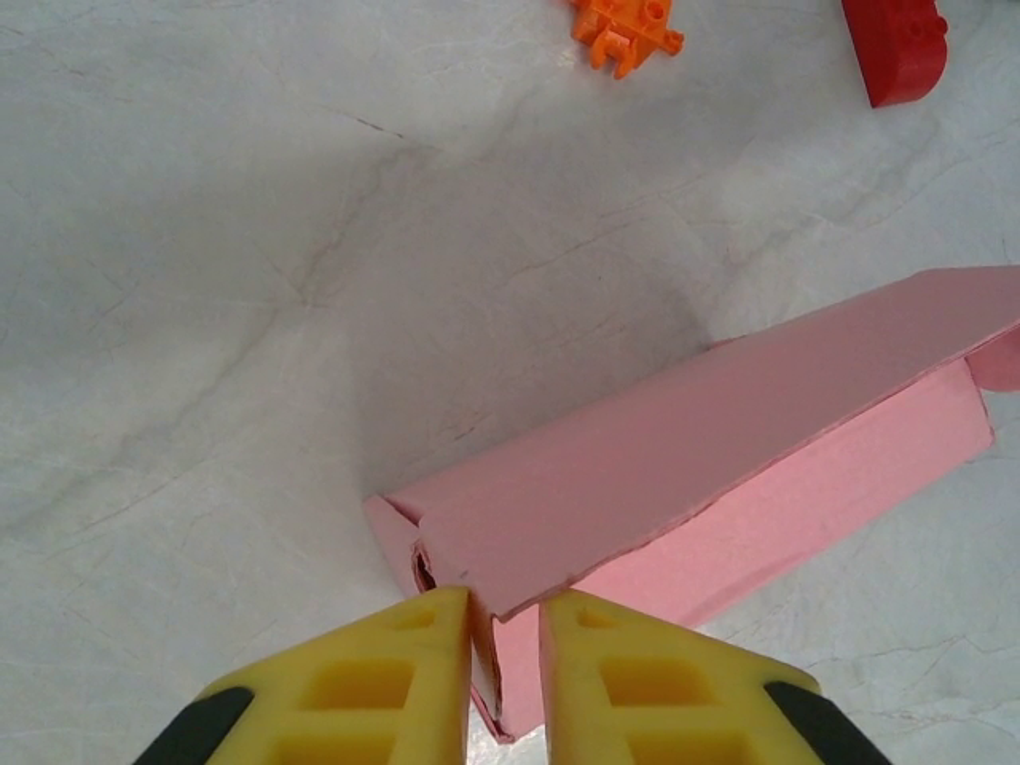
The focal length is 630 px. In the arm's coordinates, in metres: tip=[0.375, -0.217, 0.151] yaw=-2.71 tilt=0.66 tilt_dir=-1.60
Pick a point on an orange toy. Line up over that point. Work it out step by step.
Orange toy: pixel (622, 31)
Going straight down, the gripper lands at: (506, 621)
Error right in the image: about 0.084 m
Error up in the image: about 0.188 m
Image right, in the arm's axes = (cos(yaw), sin(yaw)) = (cos(-2.71), sin(-2.71)) = (-0.908, -0.418)
Image up, in the arm's axes = (-sin(yaw), cos(yaw)) = (0.418, -0.908)
Move = error right * image right + error up * image up = 0.084 * (-0.908, -0.418) + 0.188 * (0.418, -0.908) = (0.002, -0.206) m
New position = tip + move = (0.375, -0.217) + (0.002, -0.206) = (0.377, -0.423) m
Distance to move = sqrt(0.002^2 + (-0.206)^2) = 0.206 m
Already lined up (within 0.02 m)? 0.206 >= 0.02, so no
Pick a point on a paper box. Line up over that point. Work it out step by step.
Paper box: pixel (689, 486)
Going straight down, the gripper lands at: (506, 621)
Error right in the image: about 0.030 m
Error up in the image: about 0.019 m
Image right, in the arm's axes = (cos(yaw), sin(yaw)) = (cos(-2.71), sin(-2.71)) = (-0.908, -0.418)
Image up, in the arm's axes = (-sin(yaw), cos(yaw)) = (0.418, -0.908)
Move = error right * image right + error up * image up = 0.030 * (-0.908, -0.418) + 0.019 * (0.418, -0.908) = (-0.019, -0.030) m
New position = tip + move = (0.375, -0.217) + (-0.019, -0.030) = (0.356, -0.247) m
Distance to move = sqrt((-0.019)^2 + (-0.030)^2) = 0.036 m
Already lined up (within 0.02 m)? 0.036 >= 0.02, so no
